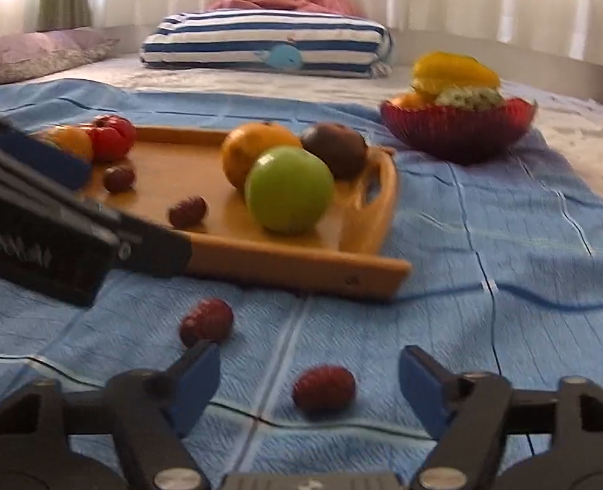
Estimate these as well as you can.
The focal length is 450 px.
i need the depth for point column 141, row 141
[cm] 49.2 cm
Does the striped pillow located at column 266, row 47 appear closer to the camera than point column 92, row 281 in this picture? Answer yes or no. No
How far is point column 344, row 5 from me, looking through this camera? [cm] 144.9 cm
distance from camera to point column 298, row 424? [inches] 6.7 in
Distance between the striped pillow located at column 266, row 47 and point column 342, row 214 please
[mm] 926 mm
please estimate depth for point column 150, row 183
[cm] 38.2 cm
